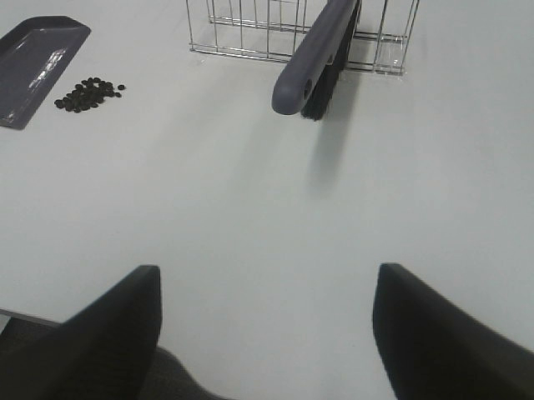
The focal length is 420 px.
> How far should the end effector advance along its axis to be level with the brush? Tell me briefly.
271 mm ahead.
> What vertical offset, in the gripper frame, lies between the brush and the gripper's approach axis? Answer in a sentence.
Offset is 46 mm up.
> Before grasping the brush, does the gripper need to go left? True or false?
False.
